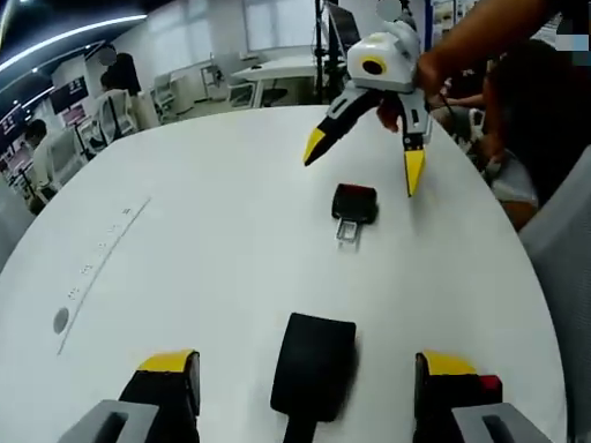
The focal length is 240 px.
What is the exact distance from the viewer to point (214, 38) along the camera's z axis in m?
3.112

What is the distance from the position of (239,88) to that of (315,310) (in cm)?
215.0

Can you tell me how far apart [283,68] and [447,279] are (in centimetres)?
182.0

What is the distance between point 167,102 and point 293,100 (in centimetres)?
231.9

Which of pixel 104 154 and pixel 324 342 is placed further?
pixel 104 154

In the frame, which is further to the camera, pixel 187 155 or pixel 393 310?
pixel 187 155

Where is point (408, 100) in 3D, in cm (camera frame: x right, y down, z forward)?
(12.8, -14.1, 23.4)

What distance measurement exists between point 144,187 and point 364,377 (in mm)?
441

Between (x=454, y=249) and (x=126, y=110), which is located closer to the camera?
(x=454, y=249)

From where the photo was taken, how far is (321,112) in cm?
57.3

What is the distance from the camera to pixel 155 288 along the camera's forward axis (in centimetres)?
22.2

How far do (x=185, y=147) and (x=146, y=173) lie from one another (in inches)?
4.57

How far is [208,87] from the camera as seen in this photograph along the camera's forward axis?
3249mm

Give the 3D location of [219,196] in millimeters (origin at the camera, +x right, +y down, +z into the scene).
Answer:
(-107, -36, 331)

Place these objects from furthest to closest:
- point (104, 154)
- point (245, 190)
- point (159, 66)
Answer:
point (159, 66), point (104, 154), point (245, 190)

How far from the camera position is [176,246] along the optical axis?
0.266 metres

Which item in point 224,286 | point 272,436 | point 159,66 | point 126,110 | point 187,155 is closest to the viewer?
point 272,436

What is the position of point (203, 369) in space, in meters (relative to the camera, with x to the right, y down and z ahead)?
(-0.076, 0.119, 0.161)

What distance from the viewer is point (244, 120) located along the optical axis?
0.583 metres

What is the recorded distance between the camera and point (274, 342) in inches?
7.05

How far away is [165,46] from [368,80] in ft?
15.761

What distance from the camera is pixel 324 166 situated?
0.368m

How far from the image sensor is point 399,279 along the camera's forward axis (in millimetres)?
211
